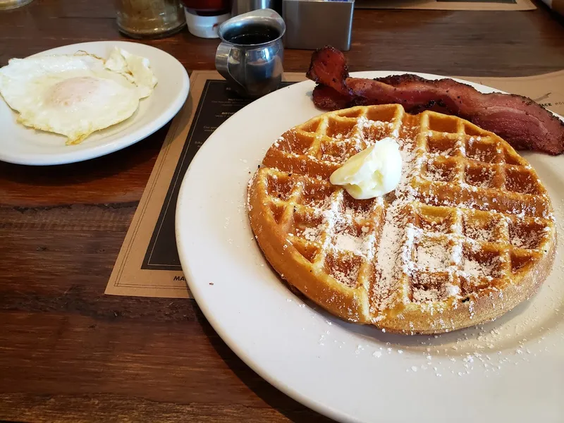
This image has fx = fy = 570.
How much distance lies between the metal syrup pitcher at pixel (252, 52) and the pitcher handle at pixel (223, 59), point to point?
Approximately 0.026 meters.
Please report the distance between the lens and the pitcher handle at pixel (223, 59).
0.496 meters, roughly.
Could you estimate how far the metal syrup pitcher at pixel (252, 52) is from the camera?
Depth: 0.491 meters.
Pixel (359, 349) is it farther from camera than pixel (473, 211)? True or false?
False.
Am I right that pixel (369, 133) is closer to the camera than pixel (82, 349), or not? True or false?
False.
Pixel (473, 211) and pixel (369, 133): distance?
That's roughly 0.099 meters.
